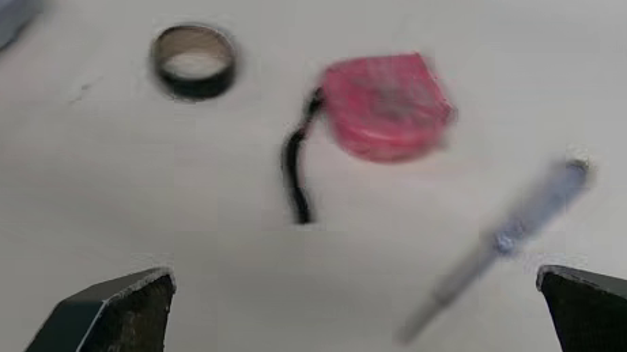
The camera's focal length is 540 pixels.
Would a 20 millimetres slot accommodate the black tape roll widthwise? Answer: nope
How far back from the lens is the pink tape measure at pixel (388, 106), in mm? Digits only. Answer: 247
